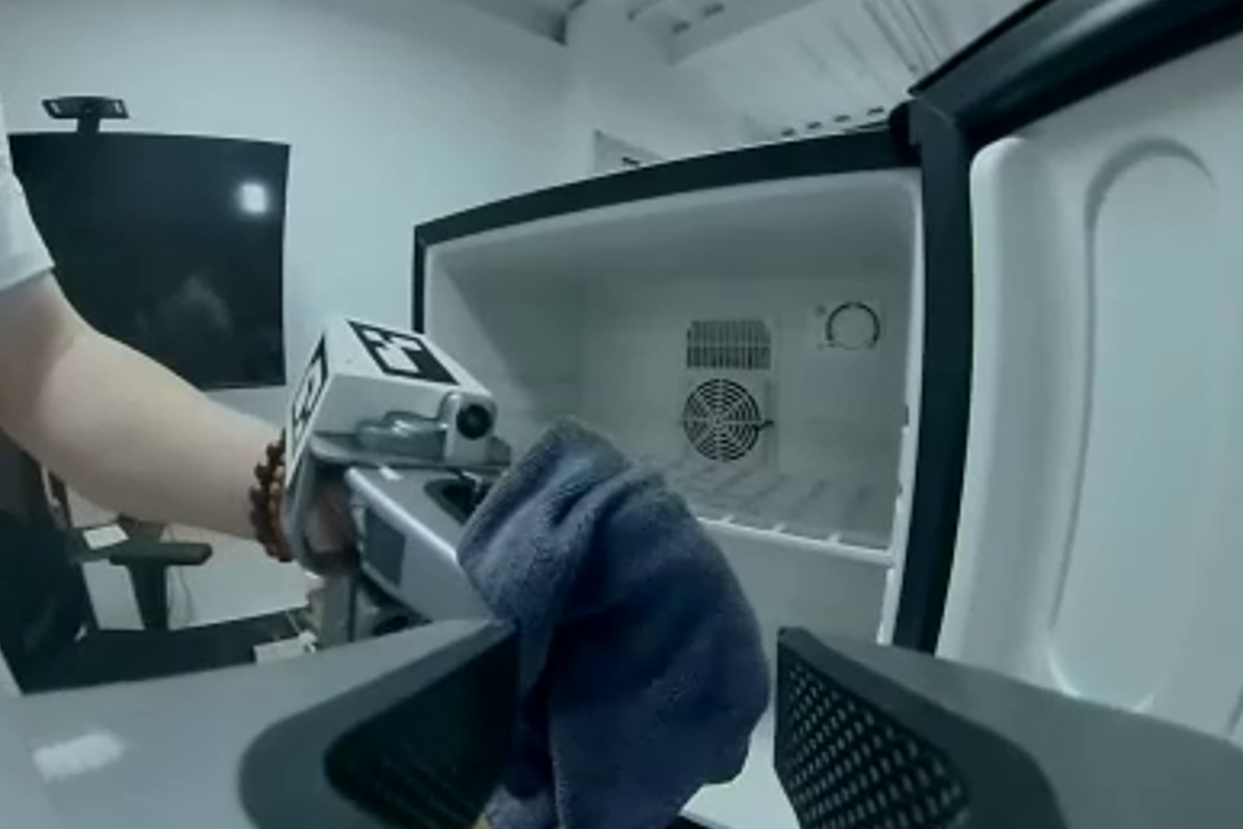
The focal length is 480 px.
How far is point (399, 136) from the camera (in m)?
1.701
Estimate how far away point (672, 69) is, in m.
2.509
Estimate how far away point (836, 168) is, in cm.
21.3
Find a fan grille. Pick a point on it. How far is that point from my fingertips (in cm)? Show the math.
Where the fingertips would meet: at (623, 618), depth ~ 10.7 cm
Fan grille: at (721, 416), depth ~ 46.9 cm
Forward = object depth - fingertip depth = 46.9 - 10.7 = 36.2 cm
Right of the fingertips ~ 7.3 cm
Down from the fingertips ~ -2.8 cm
Distance = sqrt(forward**2 + right**2 + down**2) = sqrt(36.2**2 + 7.3**2 + (-2.8)**2) = 37.0 cm
